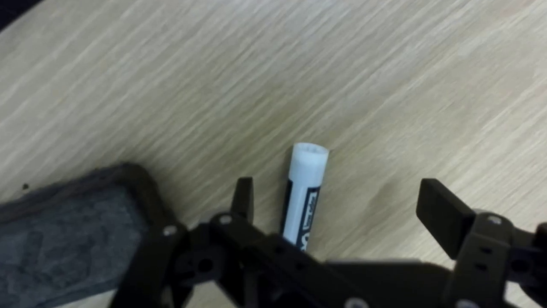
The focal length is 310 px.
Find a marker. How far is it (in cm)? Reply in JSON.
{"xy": [309, 168], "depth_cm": 15.6}
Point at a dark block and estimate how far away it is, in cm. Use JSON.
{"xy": [73, 239], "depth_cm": 13.3}
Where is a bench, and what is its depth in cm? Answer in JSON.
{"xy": [427, 86], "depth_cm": 16.9}
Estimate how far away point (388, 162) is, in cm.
18.0
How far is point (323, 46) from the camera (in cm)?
15.4
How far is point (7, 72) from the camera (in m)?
0.134
